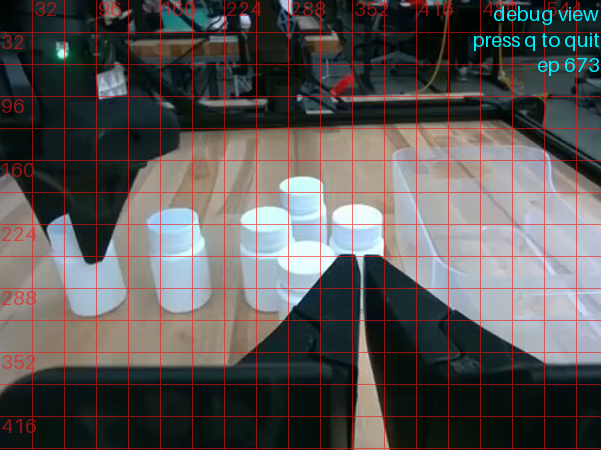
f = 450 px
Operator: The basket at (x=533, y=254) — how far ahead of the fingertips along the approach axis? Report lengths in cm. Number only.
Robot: 25.8
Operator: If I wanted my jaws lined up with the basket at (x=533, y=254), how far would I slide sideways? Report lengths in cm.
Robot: 17.3 to the right
